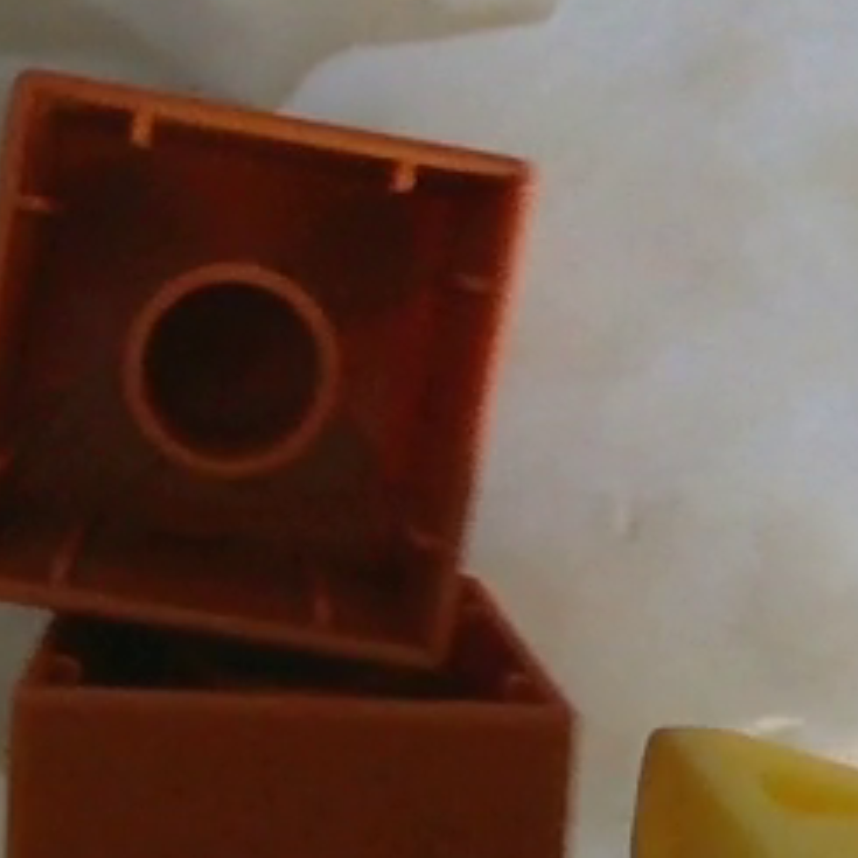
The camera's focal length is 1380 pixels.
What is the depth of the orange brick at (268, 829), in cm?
7.7
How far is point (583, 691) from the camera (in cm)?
10.8
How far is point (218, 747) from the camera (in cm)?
7.6
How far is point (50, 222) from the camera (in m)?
0.088
